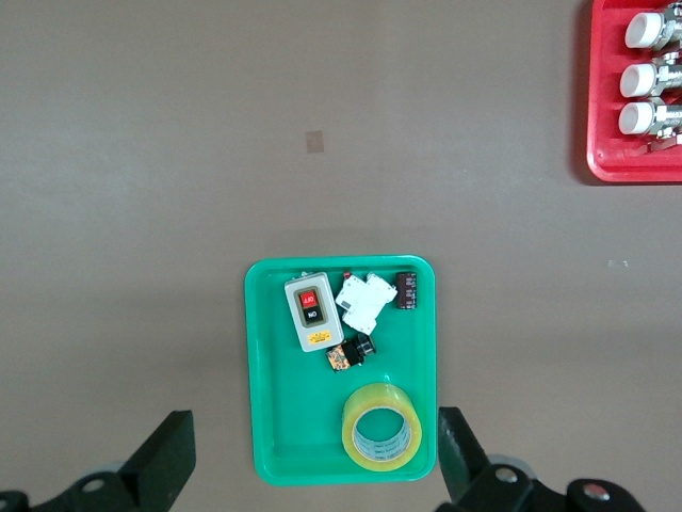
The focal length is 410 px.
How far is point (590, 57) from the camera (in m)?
0.565
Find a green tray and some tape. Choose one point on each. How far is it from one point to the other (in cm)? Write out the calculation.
Green tray: at (299, 397), depth ≈ 61.5 cm
Tape: at (377, 456), depth ≈ 58.8 cm
Difference in the image plane ≈ 13.7 cm
Depth difference = 61.5 - 58.8 = 2.7 cm
Distance = √(difference in the image plane² + depth difference²) = √(13.7² + 2.7²) = 14.0 cm
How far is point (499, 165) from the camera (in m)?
0.585
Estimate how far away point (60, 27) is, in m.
0.555
